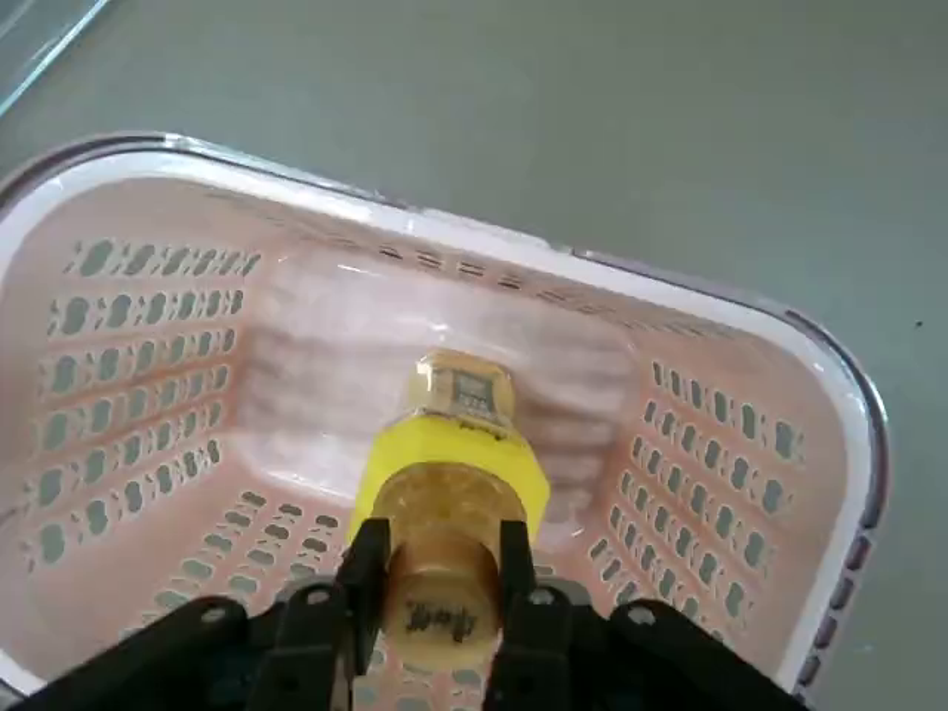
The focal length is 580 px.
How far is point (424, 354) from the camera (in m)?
0.343
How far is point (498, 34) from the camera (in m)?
0.321
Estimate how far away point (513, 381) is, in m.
0.347
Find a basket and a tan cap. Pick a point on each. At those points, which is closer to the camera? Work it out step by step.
Basket: at (218, 314), depth ≈ 30.1 cm
Tan cap: at (442, 596), depth ≈ 13.4 cm
Comparison: 13.4 < 30.1
Closer: tan cap
